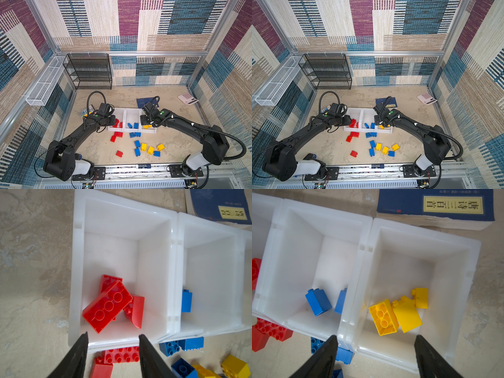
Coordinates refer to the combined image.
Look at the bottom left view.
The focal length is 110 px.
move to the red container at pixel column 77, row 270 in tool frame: left by 3.3 centimetres, up by 5.0 centimetres, forward by 3.4 centimetres
